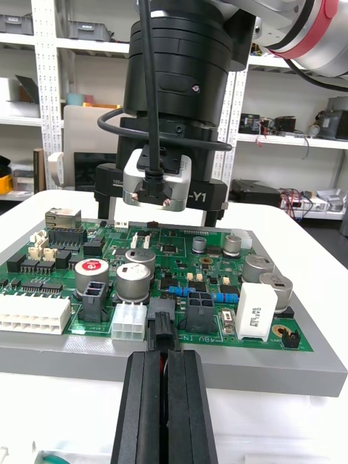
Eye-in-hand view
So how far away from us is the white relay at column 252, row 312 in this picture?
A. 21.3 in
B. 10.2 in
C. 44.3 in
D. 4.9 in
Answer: D
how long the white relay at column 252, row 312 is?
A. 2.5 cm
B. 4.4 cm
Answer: A
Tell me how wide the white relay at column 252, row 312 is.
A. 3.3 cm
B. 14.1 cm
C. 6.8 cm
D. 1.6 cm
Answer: D
